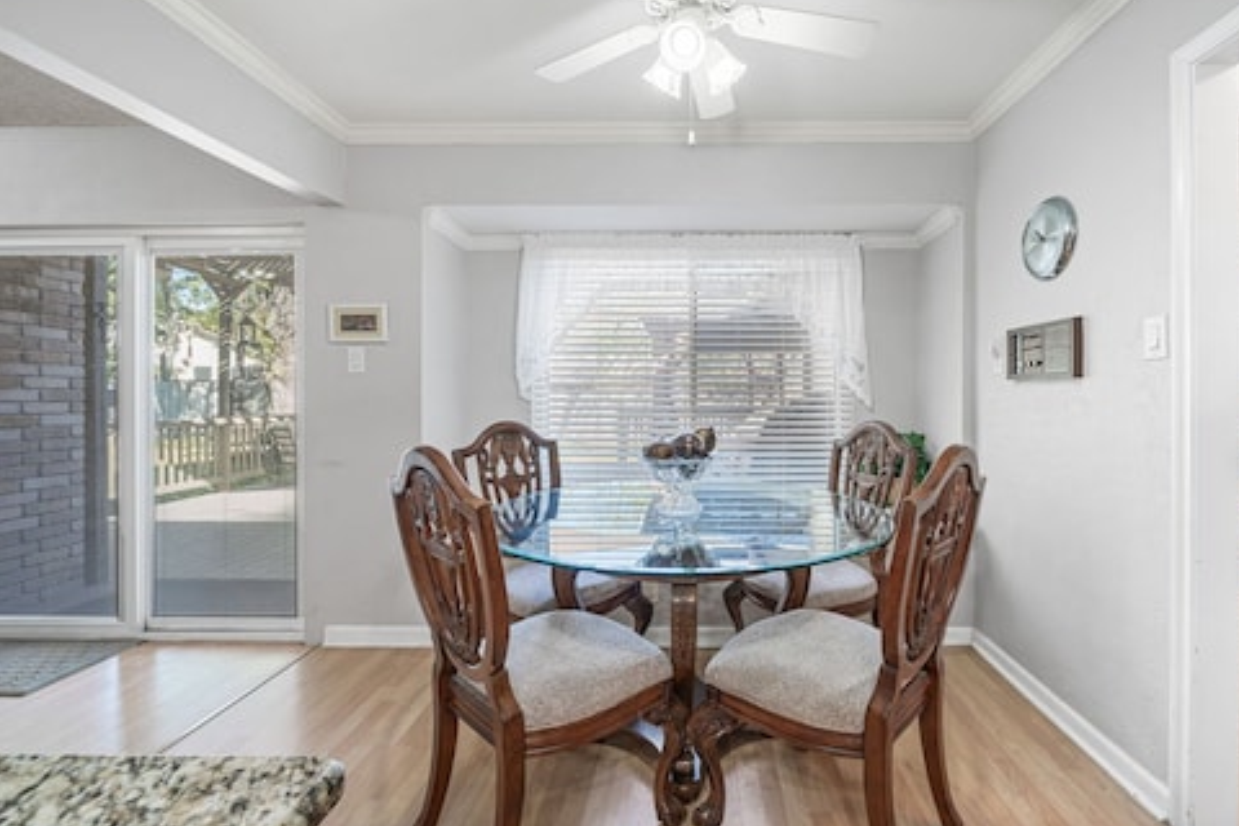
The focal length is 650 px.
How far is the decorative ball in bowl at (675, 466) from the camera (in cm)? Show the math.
Edges: (680, 432), (679, 517)
Actual size ~ 28.7 cm
Size in pixels = sqrt((680 - 679)**2 + (517 - 432)**2) = 85 px
Depth = focal length * actual size / size in pixels = 650 * 28.7 / 85 = 219.5 cm
